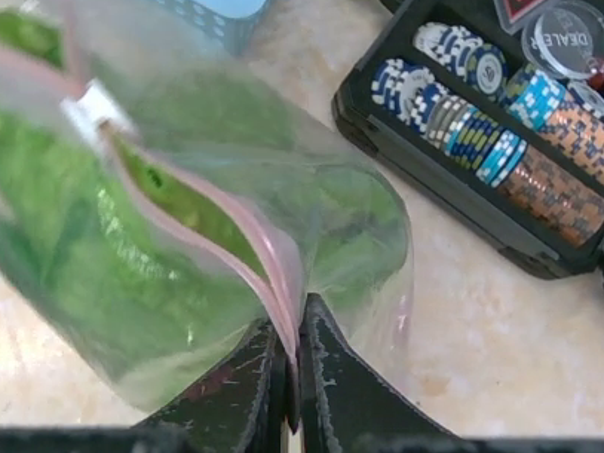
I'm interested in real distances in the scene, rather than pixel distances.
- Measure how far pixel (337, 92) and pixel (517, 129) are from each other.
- about 12.4 cm
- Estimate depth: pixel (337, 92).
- about 43.0 cm
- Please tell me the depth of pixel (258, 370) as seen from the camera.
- about 9.8 cm
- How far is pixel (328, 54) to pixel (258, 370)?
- about 41.0 cm
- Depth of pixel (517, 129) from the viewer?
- about 42.9 cm
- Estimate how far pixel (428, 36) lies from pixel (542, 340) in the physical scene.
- about 23.3 cm
